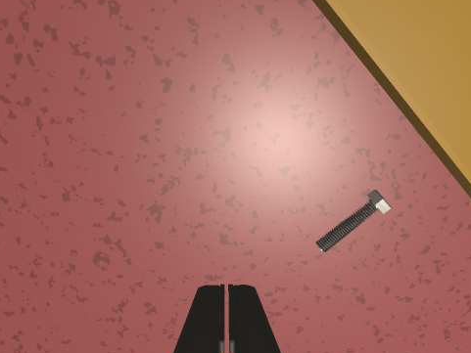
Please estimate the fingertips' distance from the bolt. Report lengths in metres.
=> My estimate: 0.118 meters.
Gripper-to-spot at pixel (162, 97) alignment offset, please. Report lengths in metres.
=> Jog 0.031 meters to the left and 0.039 meters up.
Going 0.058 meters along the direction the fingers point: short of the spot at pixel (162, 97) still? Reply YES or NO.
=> YES
